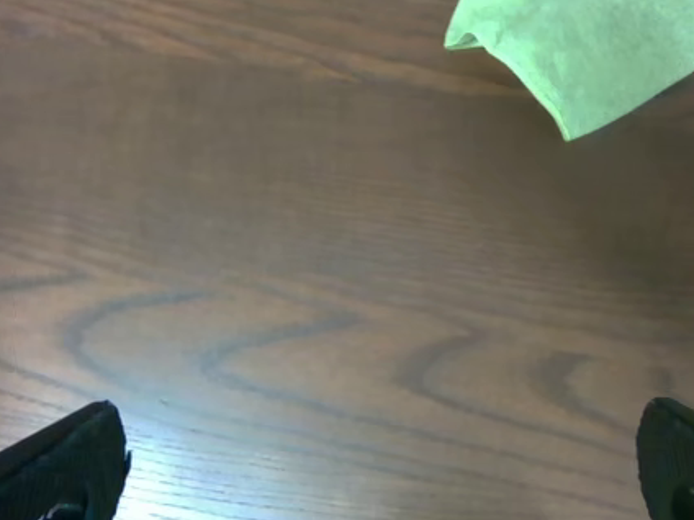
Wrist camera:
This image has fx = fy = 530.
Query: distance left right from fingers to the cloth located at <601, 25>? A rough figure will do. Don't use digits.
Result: right by sixteen centimetres
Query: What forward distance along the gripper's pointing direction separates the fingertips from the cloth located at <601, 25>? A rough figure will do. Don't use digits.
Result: thirty-three centimetres
